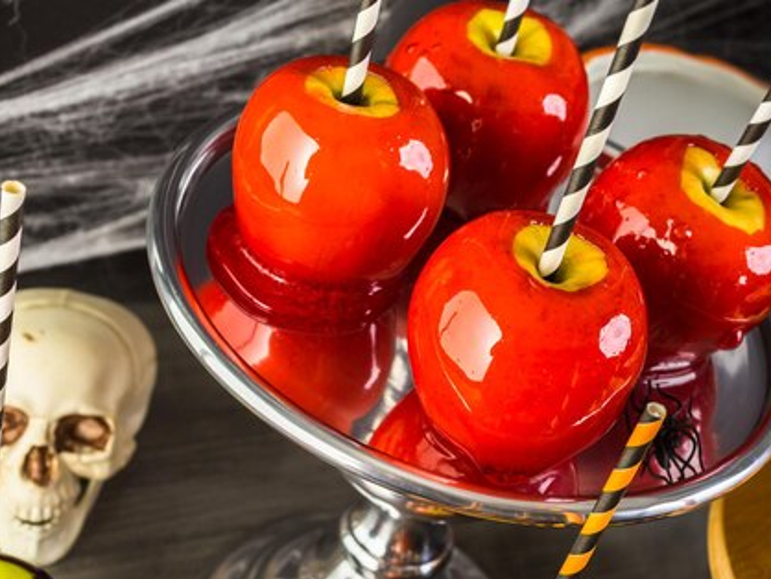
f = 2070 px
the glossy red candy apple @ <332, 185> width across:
7.9 cm.
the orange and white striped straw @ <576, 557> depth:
59.9 cm.
